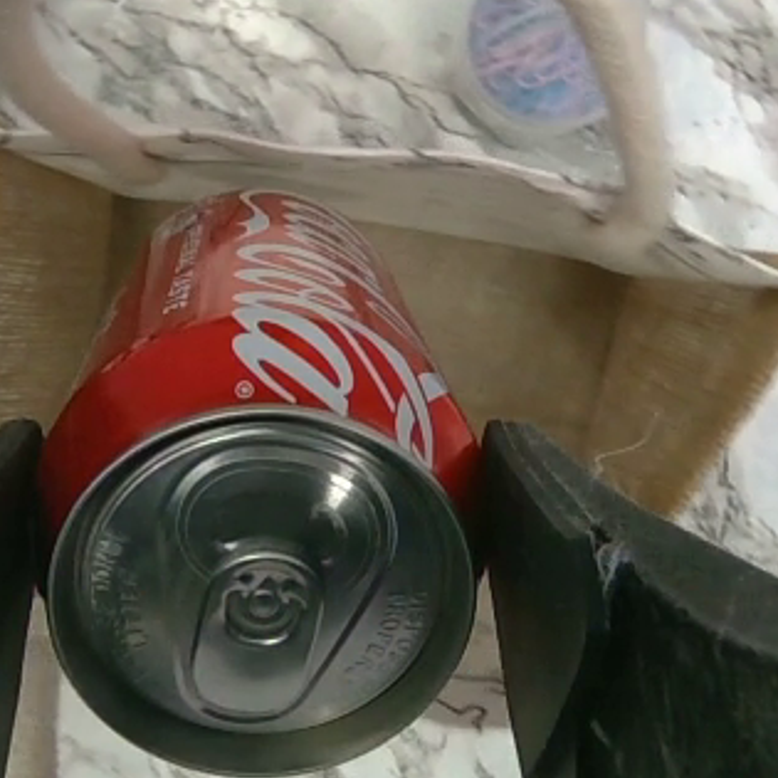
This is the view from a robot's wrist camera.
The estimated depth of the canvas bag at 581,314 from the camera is 36.0 cm.
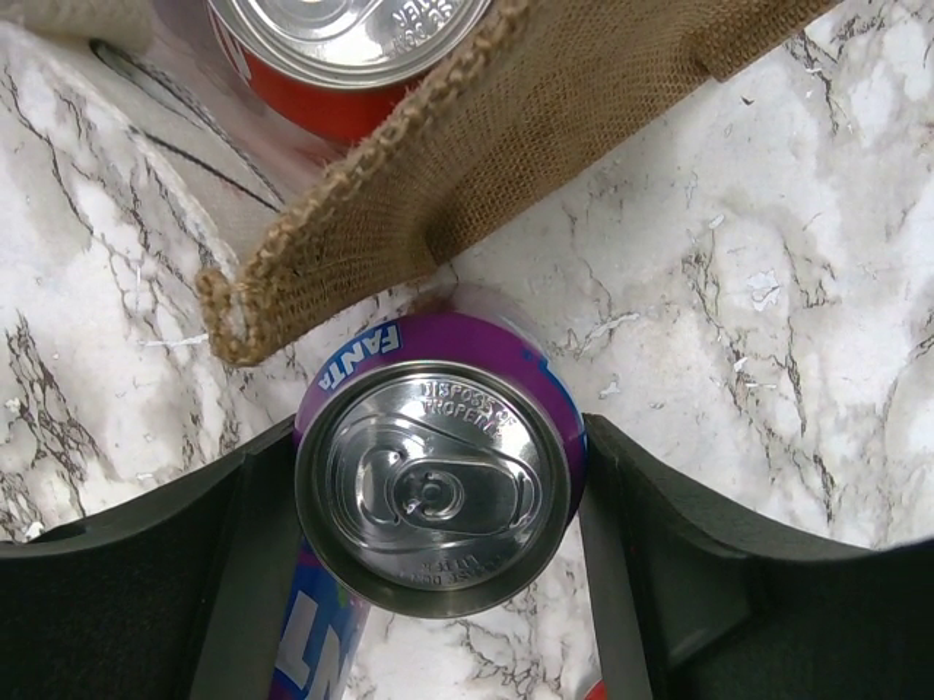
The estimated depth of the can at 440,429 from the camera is 10.9 cm.
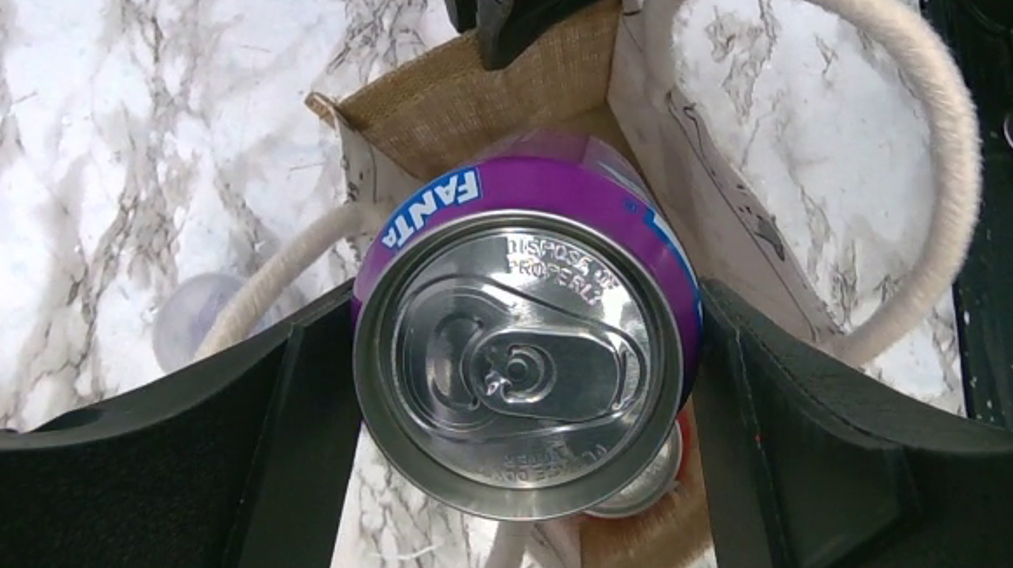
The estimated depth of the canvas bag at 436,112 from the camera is 29.7 cm.
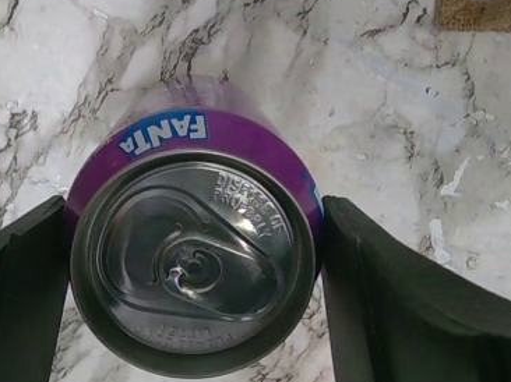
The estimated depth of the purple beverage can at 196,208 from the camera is 12.1 cm.
